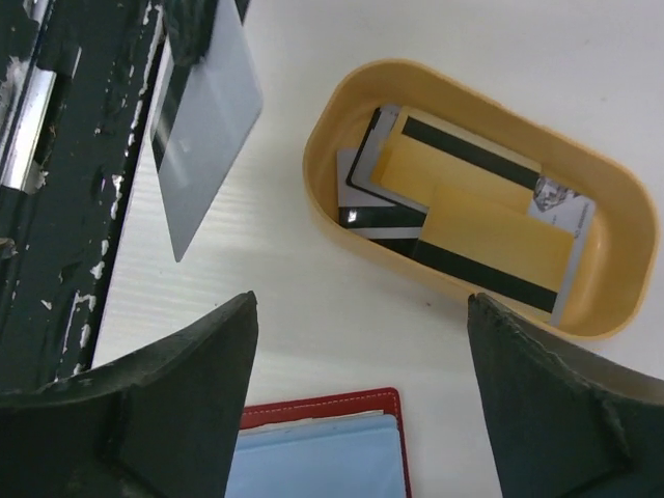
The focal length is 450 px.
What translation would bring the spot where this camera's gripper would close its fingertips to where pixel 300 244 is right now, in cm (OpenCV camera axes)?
(-2.7, -2.0, 10.4)

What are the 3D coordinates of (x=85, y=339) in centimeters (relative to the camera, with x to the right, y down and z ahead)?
(-12.5, 4.6, 23.7)

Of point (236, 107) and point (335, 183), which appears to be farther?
point (335, 183)

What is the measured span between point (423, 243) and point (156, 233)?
0.478ft

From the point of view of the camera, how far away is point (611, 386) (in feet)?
0.228

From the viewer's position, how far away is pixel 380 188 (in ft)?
0.832

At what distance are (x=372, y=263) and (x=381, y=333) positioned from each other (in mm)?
40

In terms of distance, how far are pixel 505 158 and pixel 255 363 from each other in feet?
0.602

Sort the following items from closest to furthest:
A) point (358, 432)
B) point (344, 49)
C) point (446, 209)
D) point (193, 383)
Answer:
point (193, 383), point (358, 432), point (446, 209), point (344, 49)

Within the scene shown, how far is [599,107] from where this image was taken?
0.283 m

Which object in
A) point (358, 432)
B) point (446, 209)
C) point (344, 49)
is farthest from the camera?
point (344, 49)

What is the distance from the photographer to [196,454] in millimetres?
98

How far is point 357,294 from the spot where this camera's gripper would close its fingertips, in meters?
0.102

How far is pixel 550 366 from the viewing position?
8.2cm

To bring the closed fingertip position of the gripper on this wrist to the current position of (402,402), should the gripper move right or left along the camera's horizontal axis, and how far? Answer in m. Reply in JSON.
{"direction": "right", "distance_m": 0.028}

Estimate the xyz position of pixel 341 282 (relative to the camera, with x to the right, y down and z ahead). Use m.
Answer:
(0.006, 0.019, 0.251)

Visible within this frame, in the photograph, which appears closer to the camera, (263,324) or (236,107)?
(236,107)

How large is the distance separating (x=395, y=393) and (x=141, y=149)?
0.639 ft

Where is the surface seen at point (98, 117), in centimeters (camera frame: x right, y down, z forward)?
(-12.9, -7.3, 25.8)

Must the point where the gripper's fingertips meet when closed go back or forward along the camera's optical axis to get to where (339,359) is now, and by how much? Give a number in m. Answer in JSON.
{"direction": "forward", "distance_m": 0.094}

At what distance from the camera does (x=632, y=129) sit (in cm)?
28.2

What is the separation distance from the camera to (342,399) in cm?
23.7

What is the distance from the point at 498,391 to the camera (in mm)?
113

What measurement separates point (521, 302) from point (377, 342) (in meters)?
0.083

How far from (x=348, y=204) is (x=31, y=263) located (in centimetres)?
16.7

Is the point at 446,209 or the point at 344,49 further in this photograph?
the point at 344,49

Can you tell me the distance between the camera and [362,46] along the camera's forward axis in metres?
0.279
